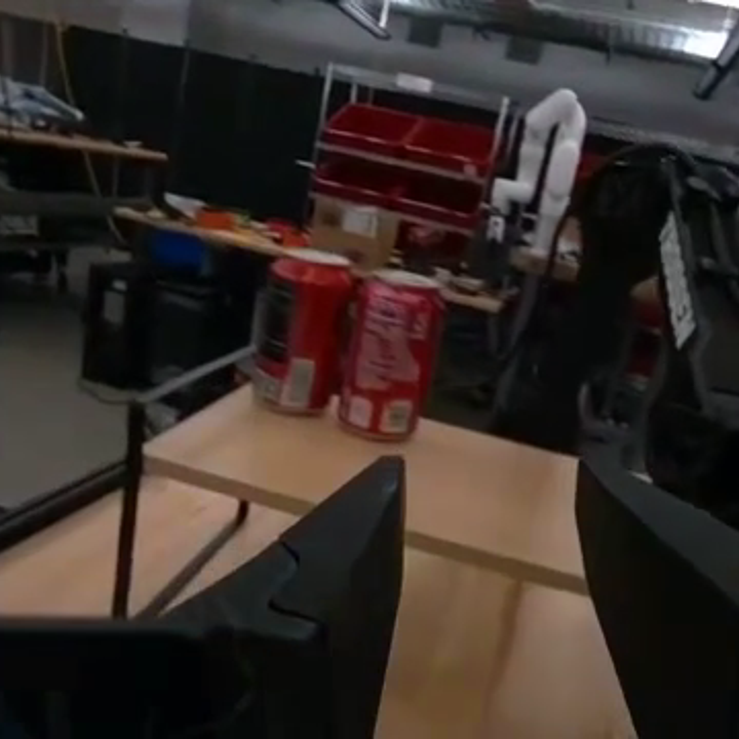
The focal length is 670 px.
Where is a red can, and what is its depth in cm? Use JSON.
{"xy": [401, 304], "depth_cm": 47.7}
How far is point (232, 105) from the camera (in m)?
4.481
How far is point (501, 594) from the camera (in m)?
0.607
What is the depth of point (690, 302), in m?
0.336
